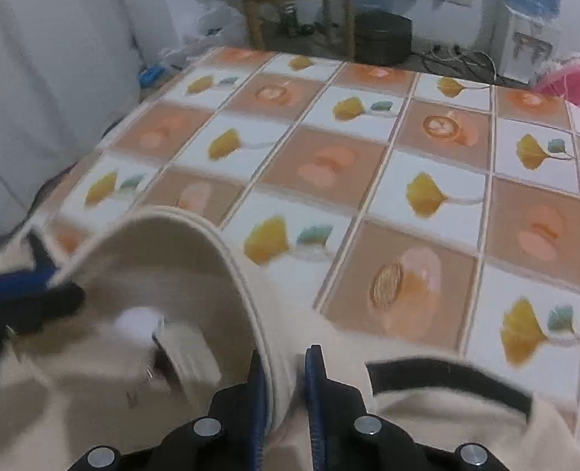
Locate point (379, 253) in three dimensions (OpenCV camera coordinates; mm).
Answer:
(65, 12, 248)

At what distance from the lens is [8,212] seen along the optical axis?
3.400ft

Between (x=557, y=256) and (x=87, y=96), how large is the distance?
1.612 meters

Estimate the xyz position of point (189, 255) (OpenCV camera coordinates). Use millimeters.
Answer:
(-43, 8, 145)

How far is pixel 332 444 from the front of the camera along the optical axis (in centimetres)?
7.0

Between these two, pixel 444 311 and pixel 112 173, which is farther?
pixel 112 173

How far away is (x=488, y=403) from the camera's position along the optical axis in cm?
14.9

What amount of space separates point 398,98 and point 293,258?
24.2 cm

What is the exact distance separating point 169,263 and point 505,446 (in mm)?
201

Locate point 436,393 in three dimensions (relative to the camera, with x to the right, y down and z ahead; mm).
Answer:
(76, 79, 154)

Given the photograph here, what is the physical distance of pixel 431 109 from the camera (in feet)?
1.137

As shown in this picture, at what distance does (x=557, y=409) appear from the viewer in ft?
0.494

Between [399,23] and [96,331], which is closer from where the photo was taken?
[96,331]

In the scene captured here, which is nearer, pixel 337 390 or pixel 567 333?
pixel 337 390

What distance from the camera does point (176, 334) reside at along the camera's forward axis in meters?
0.162

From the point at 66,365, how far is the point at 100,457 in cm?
12.5

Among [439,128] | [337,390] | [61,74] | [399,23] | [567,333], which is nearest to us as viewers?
[337,390]

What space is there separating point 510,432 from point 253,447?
0.521 feet

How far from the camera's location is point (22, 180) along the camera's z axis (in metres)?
1.072

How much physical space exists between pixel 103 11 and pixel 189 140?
1.468 metres

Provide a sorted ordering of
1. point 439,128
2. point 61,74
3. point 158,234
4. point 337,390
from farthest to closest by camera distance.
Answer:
point 61,74, point 439,128, point 158,234, point 337,390

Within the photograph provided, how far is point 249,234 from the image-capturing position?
0.270m

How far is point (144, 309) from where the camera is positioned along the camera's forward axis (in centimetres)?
16.5
